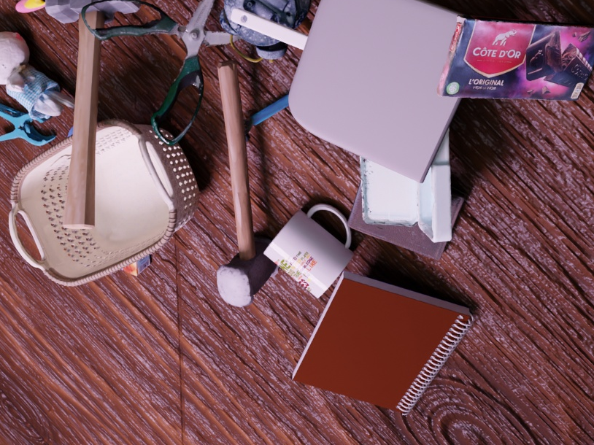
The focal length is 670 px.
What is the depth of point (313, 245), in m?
0.821
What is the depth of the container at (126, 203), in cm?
90.9
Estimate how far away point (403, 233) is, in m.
0.776
